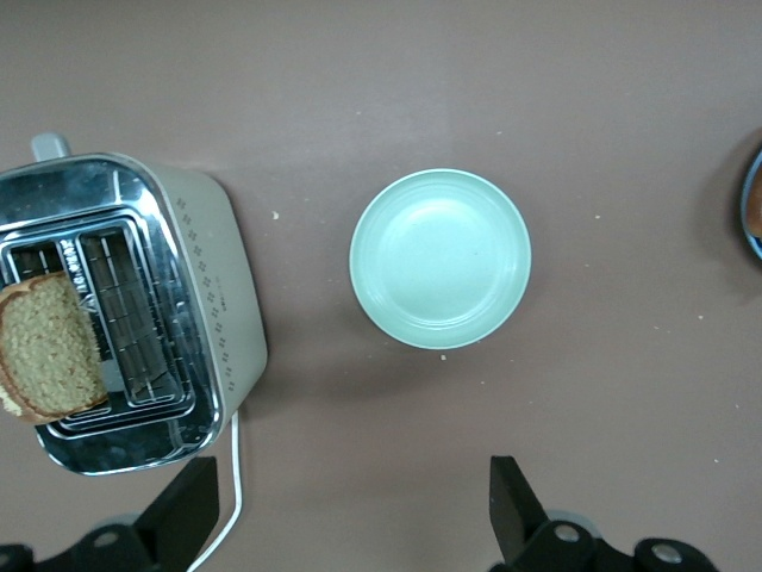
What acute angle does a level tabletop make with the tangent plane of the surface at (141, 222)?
6°.
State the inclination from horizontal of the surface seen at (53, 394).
79°.
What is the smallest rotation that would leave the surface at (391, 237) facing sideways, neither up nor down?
83°.
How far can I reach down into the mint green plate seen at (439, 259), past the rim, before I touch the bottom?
0.016 m.
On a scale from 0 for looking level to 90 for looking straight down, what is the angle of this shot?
81°.
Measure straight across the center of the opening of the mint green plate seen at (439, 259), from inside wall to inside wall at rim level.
0.187 m.
